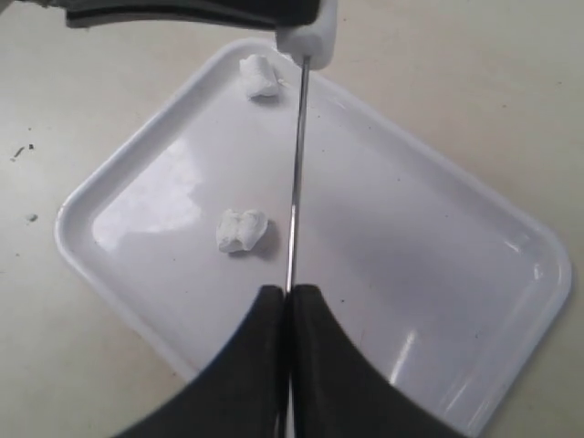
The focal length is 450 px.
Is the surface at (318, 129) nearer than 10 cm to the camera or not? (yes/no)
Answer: no
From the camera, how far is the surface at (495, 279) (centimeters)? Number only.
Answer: 25.9
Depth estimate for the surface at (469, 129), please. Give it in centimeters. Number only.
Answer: 29.2
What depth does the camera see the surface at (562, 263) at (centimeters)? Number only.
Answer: 25.3
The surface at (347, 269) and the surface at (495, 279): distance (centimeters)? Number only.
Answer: 8.4
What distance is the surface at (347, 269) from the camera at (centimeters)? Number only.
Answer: 26.4
